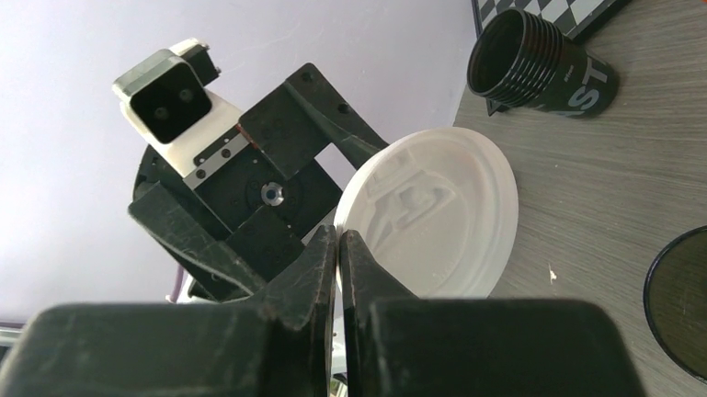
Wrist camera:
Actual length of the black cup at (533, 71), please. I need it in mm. 150mm
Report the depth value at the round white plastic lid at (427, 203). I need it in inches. 6.6in
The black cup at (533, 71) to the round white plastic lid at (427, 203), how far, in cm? 27.1cm
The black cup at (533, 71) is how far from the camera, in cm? 36.7cm
